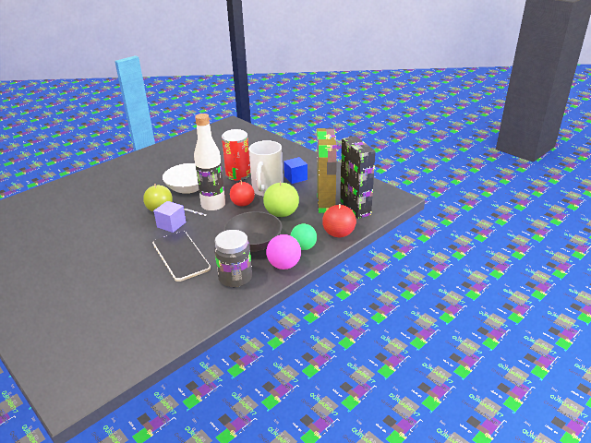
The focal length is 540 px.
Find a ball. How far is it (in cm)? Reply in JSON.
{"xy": [283, 252], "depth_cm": 106.0}
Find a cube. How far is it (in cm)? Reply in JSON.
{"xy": [295, 170], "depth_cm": 138.0}
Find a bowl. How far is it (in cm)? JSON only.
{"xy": [182, 178], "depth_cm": 141.5}
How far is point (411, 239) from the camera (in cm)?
257.6
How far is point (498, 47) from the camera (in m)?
4.555
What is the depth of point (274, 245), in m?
1.067
